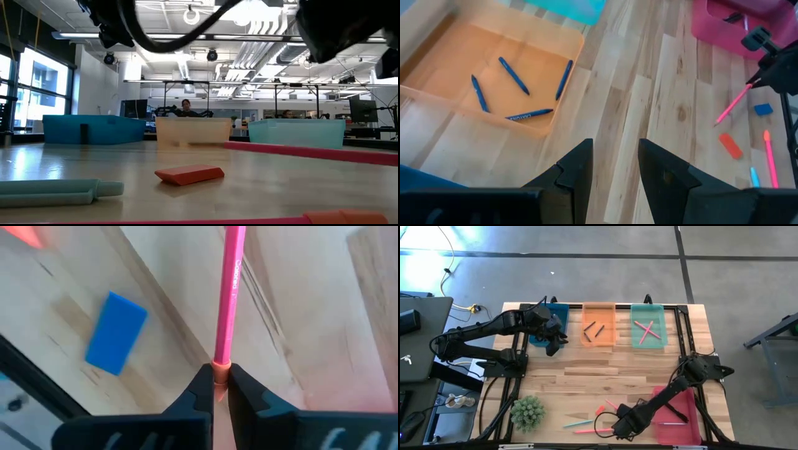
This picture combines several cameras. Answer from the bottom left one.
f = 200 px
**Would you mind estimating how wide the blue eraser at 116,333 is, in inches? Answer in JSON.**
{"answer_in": 0.9}

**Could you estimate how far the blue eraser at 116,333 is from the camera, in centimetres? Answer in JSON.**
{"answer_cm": 11.2}

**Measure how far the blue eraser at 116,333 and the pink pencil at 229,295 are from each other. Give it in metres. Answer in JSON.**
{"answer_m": 0.067}

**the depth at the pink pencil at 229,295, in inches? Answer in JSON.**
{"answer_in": 3.4}

